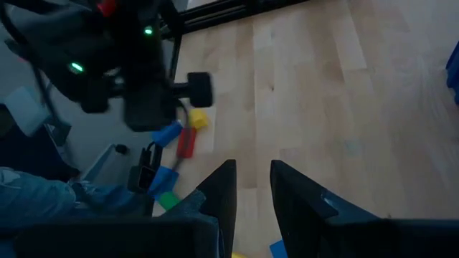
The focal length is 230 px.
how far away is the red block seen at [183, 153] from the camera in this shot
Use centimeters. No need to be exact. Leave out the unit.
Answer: 47
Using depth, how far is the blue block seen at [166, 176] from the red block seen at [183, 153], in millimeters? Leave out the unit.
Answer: 59
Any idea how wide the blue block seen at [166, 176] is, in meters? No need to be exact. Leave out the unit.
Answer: 0.04
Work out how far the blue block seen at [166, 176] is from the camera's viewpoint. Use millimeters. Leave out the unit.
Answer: 430
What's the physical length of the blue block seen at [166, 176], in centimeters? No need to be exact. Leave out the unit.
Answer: 6
